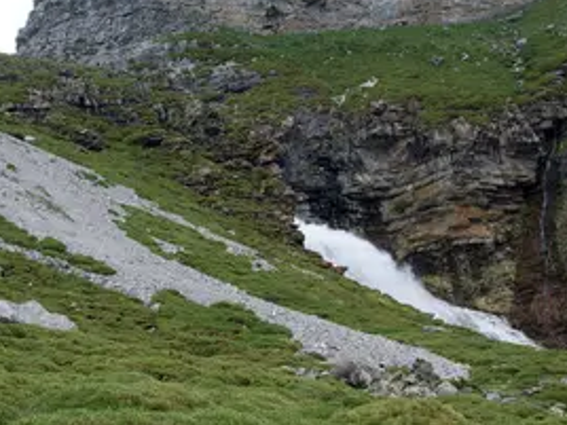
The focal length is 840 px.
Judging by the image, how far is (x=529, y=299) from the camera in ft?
220

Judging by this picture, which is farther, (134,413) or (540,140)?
(540,140)

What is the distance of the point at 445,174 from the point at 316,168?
1245 cm

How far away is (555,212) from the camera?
69131 mm

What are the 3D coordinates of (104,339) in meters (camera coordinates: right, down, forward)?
(-7.10, 5.03, 32.98)

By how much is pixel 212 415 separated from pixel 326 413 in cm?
594

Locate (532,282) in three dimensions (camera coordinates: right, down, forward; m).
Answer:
(19.47, 5.43, 67.62)

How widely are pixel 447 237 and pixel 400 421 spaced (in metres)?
53.6

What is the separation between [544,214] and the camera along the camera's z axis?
230 feet

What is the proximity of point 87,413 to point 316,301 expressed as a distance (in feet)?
109

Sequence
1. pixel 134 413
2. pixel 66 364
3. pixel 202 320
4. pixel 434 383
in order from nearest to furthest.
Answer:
pixel 134 413, pixel 66 364, pixel 434 383, pixel 202 320

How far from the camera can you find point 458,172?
244 feet

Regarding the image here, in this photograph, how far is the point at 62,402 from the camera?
19.3 m

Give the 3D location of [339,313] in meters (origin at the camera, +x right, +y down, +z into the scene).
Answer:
(3.06, 5.61, 47.01)

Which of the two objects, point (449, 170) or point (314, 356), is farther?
point (449, 170)

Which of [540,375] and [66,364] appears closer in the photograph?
[66,364]

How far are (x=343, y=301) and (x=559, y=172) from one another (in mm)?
29013

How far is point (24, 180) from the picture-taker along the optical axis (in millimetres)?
60962

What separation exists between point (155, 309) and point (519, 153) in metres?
44.4

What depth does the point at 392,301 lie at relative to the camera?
192 ft

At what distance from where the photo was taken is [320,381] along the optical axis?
30033 mm

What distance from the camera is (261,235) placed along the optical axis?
68.2 metres

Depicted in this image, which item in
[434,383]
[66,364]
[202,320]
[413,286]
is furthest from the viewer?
[413,286]
